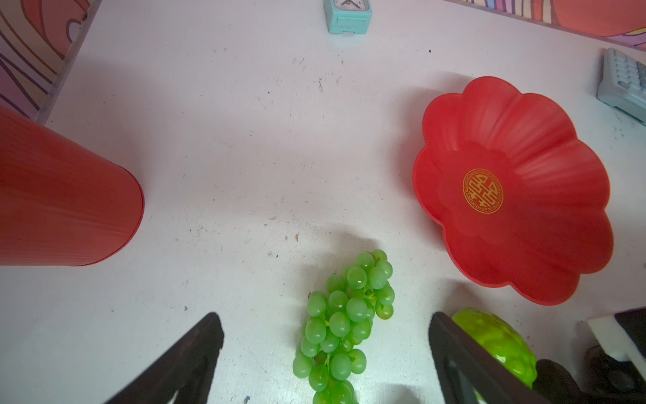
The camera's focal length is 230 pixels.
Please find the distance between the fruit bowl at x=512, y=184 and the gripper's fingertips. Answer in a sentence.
The gap between the jaw tips and the fruit bowl at x=512, y=184 is about 35.5 centimetres.
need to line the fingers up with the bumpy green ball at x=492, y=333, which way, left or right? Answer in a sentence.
With the gripper as reference, the bumpy green ball at x=492, y=333 sits to the right.
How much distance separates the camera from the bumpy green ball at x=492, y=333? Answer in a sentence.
In this image, the depth of the bumpy green ball at x=492, y=333 is roughly 21.7 centimetres.
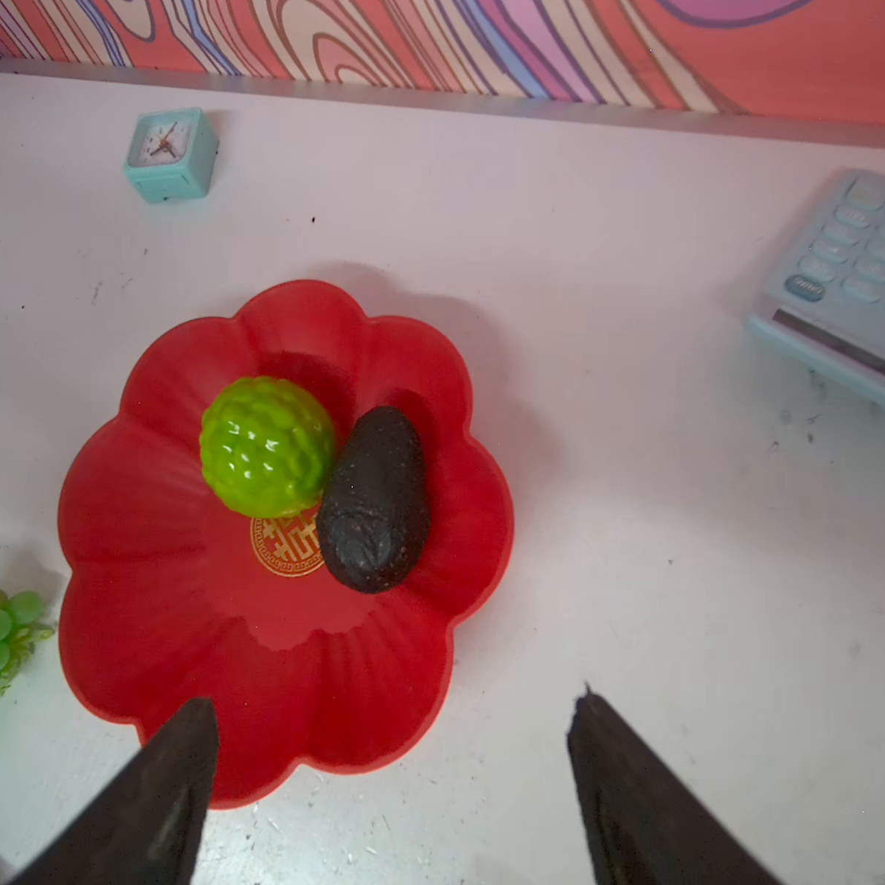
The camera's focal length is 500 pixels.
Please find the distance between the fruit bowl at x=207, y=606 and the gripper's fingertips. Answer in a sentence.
The gap between the jaw tips and the fruit bowl at x=207, y=606 is about 24.3 centimetres.
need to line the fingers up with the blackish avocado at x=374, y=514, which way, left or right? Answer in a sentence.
With the gripper as reference, the blackish avocado at x=374, y=514 sits to the left.
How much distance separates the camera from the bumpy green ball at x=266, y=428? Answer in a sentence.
In this image, the depth of the bumpy green ball at x=266, y=428 is roughly 26.6 centimetres.
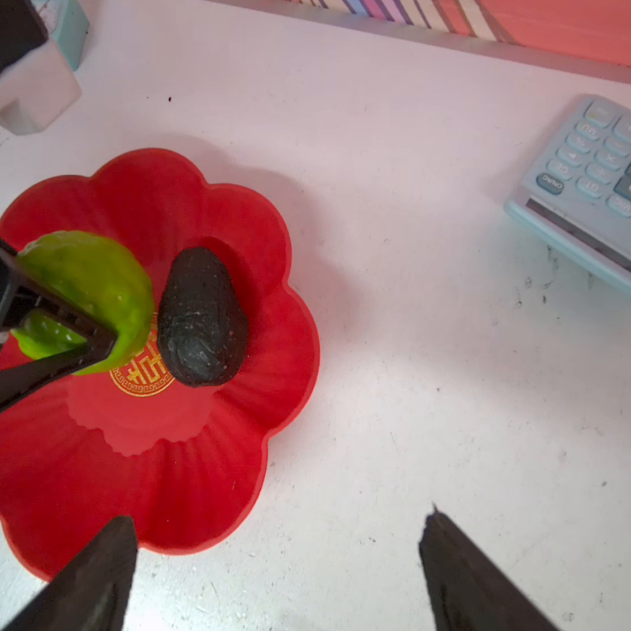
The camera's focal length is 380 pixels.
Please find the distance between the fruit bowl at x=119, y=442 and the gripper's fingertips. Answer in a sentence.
The gap between the jaw tips and the fruit bowl at x=119, y=442 is about 21.1 centimetres.
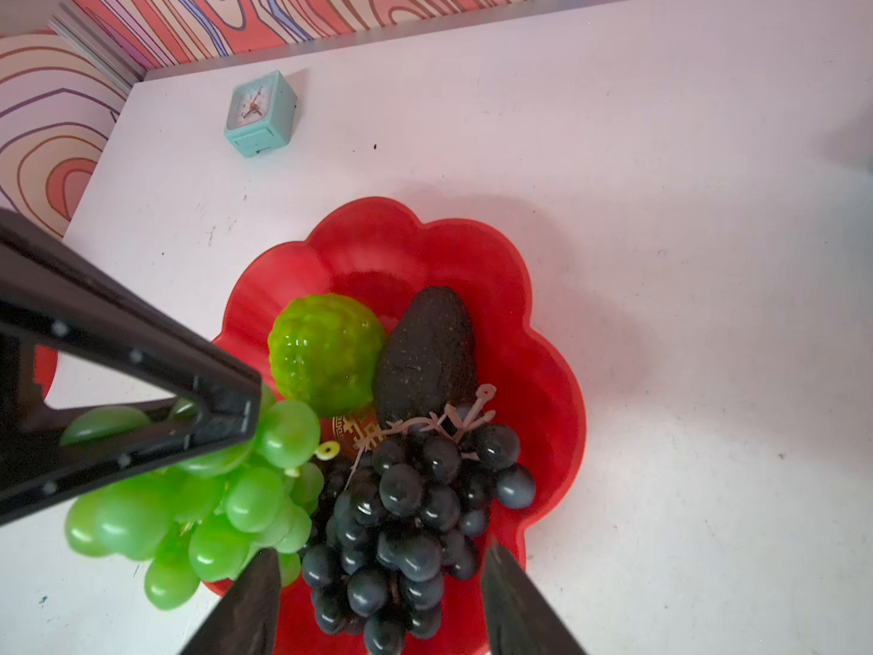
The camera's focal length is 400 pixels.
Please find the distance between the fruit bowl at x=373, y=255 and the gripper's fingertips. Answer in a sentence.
The gap between the jaw tips and the fruit bowl at x=373, y=255 is about 21.9 centimetres.
